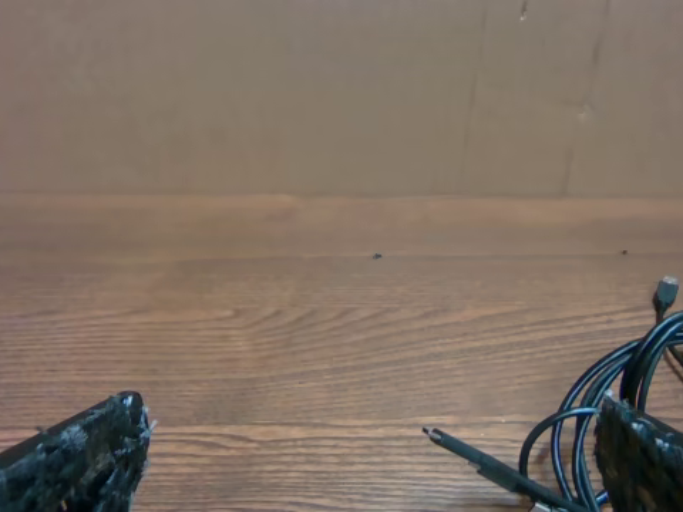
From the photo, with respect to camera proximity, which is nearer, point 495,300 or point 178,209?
point 495,300

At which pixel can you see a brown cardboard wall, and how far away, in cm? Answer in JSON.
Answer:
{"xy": [352, 86], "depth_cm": 56.0}

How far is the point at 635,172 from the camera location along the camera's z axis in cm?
60.6

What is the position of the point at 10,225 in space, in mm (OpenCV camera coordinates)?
(-373, -35, 553)

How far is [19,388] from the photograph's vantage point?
336 mm

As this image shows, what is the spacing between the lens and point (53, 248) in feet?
1.66

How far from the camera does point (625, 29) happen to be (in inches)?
20.48

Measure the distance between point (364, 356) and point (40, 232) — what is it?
409 millimetres

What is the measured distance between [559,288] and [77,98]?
1.919ft

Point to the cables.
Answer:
(663, 383)

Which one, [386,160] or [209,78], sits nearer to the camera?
[209,78]

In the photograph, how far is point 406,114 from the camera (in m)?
0.57

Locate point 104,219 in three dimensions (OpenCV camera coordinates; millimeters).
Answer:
(-276, -42, 564)

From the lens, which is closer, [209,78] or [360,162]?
[209,78]

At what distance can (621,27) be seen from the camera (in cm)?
52.0

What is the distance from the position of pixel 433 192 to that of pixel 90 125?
44.0 cm

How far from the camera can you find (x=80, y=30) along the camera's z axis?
1.766 feet

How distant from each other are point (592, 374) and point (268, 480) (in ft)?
0.64

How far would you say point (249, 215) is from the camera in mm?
567
